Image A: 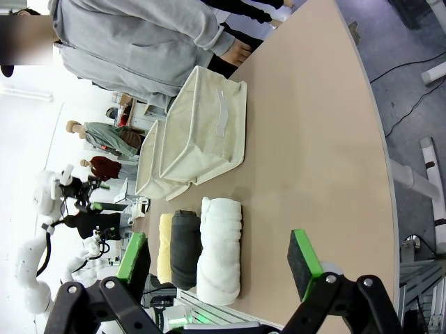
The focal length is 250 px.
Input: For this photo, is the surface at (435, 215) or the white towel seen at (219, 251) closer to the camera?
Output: The white towel seen at (219, 251)
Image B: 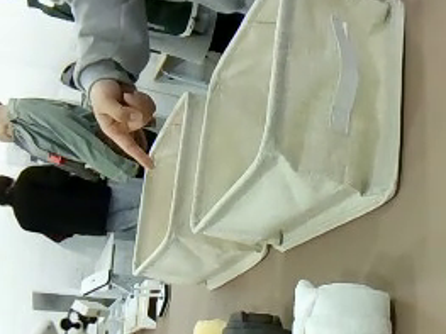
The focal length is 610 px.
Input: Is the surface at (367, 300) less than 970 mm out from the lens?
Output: Yes
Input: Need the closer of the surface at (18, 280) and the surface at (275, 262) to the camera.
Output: The surface at (275, 262)
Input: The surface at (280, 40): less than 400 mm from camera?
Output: No
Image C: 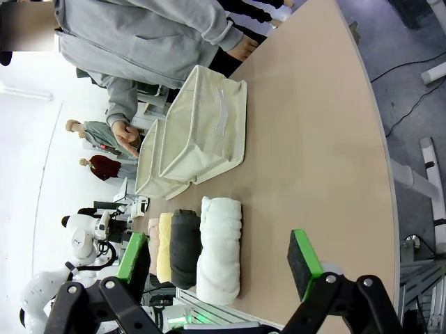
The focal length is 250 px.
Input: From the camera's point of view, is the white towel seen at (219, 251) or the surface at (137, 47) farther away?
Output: The surface at (137, 47)
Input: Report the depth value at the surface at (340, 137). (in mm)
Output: 332 mm
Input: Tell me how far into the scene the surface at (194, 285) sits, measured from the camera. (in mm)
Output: 648 mm
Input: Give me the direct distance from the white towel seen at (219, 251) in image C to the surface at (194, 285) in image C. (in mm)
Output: 260 mm
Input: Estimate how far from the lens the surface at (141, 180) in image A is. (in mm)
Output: 996 mm
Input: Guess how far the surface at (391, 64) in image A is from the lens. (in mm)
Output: 1060 mm
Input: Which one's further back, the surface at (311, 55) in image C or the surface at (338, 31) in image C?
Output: The surface at (311, 55) in image C
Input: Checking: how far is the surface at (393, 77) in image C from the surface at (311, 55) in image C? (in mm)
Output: 1013 mm
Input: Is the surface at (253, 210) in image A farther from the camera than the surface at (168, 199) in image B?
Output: No
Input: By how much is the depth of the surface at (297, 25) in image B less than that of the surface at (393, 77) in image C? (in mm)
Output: 502 mm
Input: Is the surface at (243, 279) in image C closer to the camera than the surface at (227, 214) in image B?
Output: Yes
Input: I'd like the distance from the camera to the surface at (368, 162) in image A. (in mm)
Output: 286 mm
